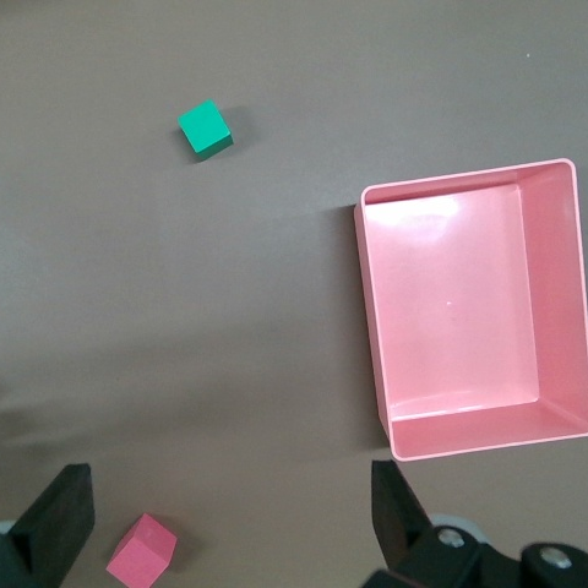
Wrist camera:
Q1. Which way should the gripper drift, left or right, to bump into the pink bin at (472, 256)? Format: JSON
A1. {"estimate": "right"}

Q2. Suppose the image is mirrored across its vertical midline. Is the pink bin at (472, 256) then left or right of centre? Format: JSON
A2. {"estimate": "left"}

